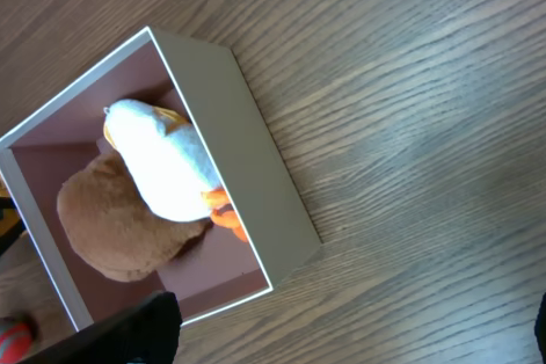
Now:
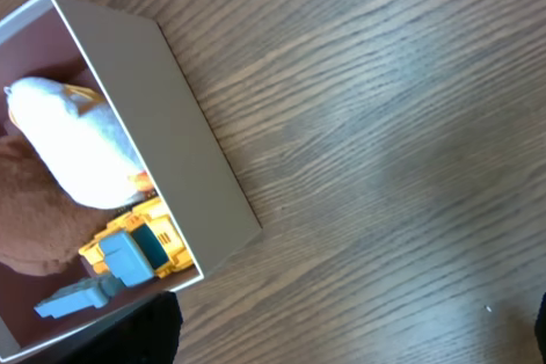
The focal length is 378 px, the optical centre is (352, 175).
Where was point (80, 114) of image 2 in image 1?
[167, 133]
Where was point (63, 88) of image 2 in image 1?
[153, 110]
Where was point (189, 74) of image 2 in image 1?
[260, 99]
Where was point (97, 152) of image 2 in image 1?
[180, 171]
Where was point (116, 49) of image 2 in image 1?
[201, 78]
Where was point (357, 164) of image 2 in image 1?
[418, 187]
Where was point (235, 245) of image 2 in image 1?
[300, 263]
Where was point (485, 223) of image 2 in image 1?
out of view
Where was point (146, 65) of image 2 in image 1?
[225, 92]
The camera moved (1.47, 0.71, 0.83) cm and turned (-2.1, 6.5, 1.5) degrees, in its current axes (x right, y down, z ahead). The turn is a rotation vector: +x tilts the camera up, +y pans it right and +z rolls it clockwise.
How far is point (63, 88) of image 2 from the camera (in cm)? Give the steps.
In image 1: (153, 110)
Lens distortion: small
Without the rotation = (153, 110) rotated by (2.1, -6.5, -1.5) degrees = (91, 97)
Disparity in x = 91 - 63 = 28 px
Pixels from centre = 91 - 352 = -261 px
Depth = (focal length * move right - pixels from centre * move ahead) / disparity = (378 * 1.47 - (-261) * 0.83) / 28 = (555.66 - (-216.63)) / 28 = 772.29 / 28 = 27.6 cm
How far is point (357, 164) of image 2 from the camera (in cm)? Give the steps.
In image 1: (418, 187)
Lens distortion: small
Without the rotation = (418, 187) rotated by (2.1, -6.5, -1.5) degrees = (375, 172)
Disparity in x = 375 - 357 = 18 px
Pixels from centre = 375 - 352 = 23 px
Depth = (focal length * move right - pixels from centre * move ahead) / disparity = (378 * 1.47 - 23 * 0.83) / 18 = (555.66 - 19.09) / 18 = 536.57 / 18 = 29.8 cm
